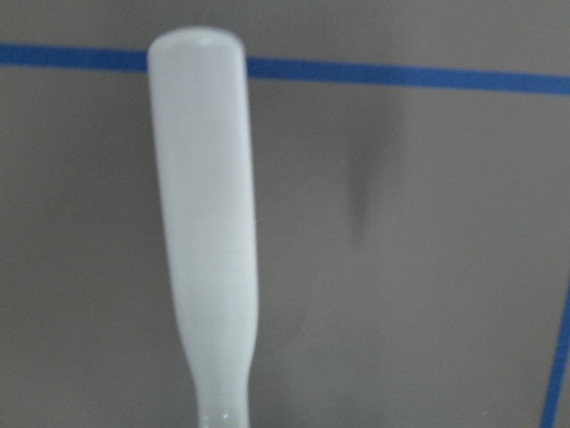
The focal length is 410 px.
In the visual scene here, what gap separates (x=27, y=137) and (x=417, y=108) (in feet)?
0.716

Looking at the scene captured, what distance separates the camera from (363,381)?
26.9 centimetres

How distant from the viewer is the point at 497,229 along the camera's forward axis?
0.259 m

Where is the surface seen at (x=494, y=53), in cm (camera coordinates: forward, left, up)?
(23.9, -12.1, 9.3)

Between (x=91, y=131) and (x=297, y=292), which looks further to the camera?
(x=297, y=292)

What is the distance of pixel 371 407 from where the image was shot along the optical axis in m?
0.273

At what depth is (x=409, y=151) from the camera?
0.244m

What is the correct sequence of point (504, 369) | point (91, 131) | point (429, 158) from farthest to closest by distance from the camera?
point (504, 369) → point (429, 158) → point (91, 131)

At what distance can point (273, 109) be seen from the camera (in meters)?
0.233

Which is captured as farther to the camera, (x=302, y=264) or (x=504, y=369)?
(x=504, y=369)

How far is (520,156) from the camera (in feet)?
0.826

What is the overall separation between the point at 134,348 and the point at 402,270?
0.171 meters

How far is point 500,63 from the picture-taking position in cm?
24.0

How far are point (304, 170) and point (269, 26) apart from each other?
8.1 centimetres

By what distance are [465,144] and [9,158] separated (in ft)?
0.851

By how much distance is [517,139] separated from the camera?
24.9cm

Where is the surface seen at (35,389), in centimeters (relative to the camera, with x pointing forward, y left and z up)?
(24.8, 15.2, -10.7)

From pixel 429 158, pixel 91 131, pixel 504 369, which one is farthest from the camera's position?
pixel 504 369

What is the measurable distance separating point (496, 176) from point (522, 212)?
0.030 m

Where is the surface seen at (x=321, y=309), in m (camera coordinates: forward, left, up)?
(0.258, -0.022, -0.061)

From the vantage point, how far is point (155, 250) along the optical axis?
24.0 centimetres

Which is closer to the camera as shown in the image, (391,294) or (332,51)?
(332,51)

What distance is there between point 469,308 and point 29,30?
302 mm
